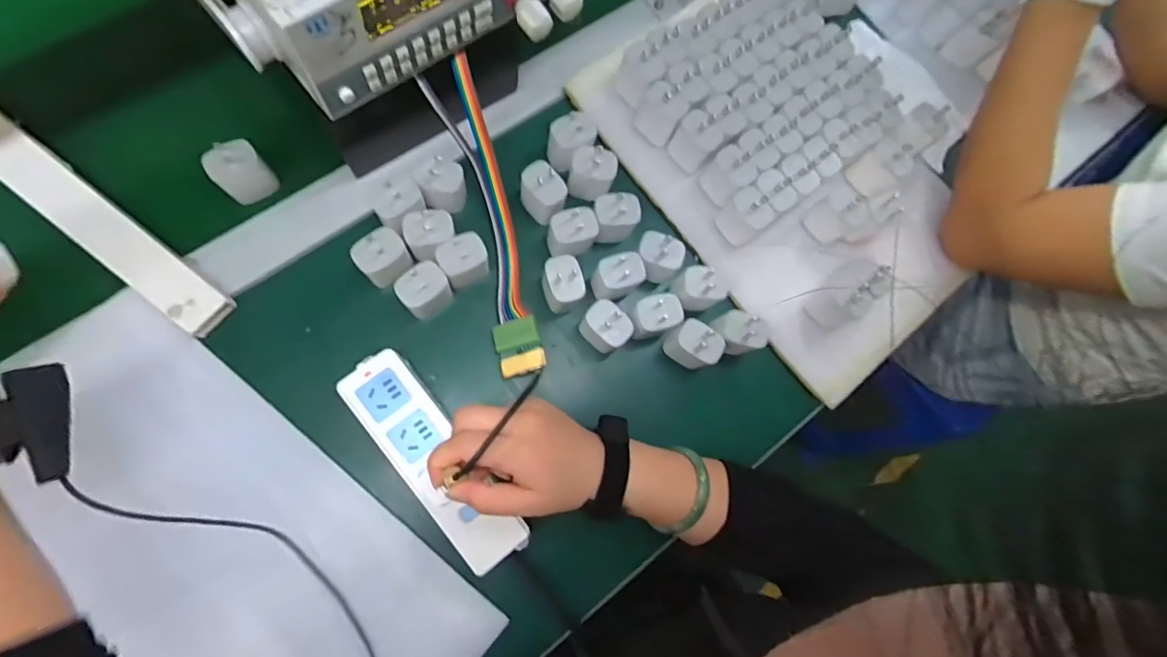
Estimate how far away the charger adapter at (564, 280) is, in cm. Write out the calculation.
Opposite edges: (564, 254), (564, 313)
Real size ≈ 5.2 cm
Size in pixels = 313 - 254 = 59 px
Focal length ≈ 520 px
Depth = focal length × real size / size in pixels = 520 × 5.2 / 59 = 45.8 cm
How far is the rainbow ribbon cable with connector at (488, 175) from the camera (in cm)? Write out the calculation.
Opposite edges: (454, 60), (542, 368)
Real size ≈ 27.9 cm
Size in pixels = √((542 - 454)² + (368 - 60)²) = 320 px
Depth = focal length × real size / size in pixels = 520 × 27.9 / 320 = 45.3 cm
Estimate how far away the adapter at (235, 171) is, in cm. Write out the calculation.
Opposite edges: (215, 142), (263, 199)
Real size ≈ 6.4 cm
Size in pixels = √((263 - 215)² + (199 - 142)²) = 75 px
Depth = focal length × real size / size in pixels = 520 × 6.4 / 75 = 44.4 cm
